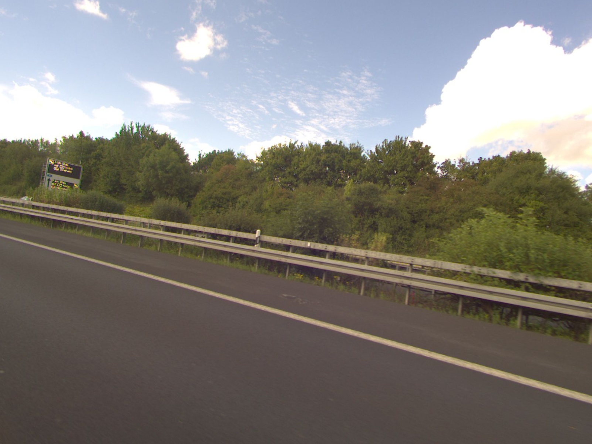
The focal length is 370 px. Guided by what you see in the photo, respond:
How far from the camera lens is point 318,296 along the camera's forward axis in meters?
8.47

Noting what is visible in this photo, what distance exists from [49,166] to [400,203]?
53.2m

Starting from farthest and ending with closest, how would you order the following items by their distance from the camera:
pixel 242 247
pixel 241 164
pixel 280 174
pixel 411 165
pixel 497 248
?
1. pixel 241 164
2. pixel 280 174
3. pixel 411 165
4. pixel 242 247
5. pixel 497 248

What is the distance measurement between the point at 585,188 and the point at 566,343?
1499 inches

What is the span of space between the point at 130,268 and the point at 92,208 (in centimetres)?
1301

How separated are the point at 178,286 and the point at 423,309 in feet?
17.8

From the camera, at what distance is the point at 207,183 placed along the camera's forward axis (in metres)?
50.6

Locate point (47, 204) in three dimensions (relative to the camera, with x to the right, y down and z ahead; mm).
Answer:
(-13904, -954, 21576)

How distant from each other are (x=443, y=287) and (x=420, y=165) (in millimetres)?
31625

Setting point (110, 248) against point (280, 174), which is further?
point (280, 174)

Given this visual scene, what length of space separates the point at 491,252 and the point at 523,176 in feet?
94.4

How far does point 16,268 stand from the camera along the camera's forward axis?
308 inches

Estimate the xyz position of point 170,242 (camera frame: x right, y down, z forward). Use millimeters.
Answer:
(-5878, 931, 17544)

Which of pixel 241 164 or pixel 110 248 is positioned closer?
pixel 110 248

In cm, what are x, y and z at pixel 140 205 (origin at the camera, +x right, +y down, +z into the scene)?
(-2273, -230, 5547)

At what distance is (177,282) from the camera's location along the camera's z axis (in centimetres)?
838

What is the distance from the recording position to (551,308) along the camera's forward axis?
7.44m

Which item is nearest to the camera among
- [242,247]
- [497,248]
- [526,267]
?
[526,267]

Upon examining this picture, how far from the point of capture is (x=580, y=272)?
7.67 meters

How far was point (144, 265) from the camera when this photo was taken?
33.9 ft

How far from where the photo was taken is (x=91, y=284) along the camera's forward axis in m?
7.05

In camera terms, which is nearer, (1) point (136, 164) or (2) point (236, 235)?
(2) point (236, 235)

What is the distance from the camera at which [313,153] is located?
152 ft
